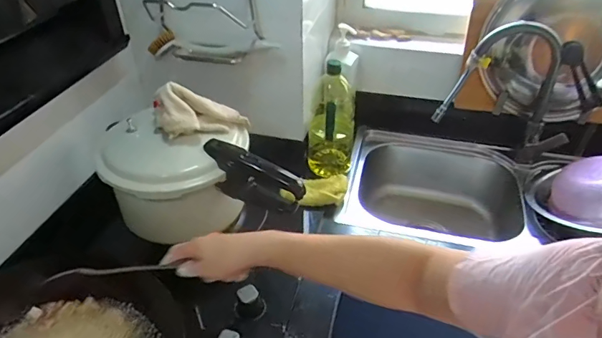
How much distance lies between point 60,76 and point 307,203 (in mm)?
595

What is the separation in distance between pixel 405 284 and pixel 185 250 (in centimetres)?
27.4

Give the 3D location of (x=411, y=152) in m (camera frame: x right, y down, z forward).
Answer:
(0.332, -0.048, 1.323)

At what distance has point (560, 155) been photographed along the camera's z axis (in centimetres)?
122.7

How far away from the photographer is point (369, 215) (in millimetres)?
1087

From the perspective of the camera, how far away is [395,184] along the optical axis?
1.38 m

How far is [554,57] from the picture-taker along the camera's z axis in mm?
1239

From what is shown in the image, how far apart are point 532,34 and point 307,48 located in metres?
0.59

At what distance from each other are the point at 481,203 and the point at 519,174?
169 millimetres

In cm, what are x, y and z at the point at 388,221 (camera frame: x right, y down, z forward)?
(21.1, 12.8, 106.9)

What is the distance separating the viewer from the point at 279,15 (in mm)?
1112

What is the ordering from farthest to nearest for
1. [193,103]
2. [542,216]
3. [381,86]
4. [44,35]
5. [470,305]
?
[381,86] > [542,216] > [44,35] > [193,103] > [470,305]

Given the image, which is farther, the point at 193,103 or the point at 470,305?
the point at 193,103

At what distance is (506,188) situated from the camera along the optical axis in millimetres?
1311

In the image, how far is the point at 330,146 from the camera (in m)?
1.12

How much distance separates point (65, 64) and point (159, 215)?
40.7cm

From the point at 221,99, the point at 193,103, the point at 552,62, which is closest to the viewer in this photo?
the point at 193,103

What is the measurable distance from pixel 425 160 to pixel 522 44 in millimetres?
405

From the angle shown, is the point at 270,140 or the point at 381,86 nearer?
the point at 270,140

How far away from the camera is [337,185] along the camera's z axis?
1037 mm

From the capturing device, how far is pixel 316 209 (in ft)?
3.35

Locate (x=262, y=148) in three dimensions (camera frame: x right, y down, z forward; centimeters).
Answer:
(-10.3, -5.5, 118.6)

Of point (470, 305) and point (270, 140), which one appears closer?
point (470, 305)
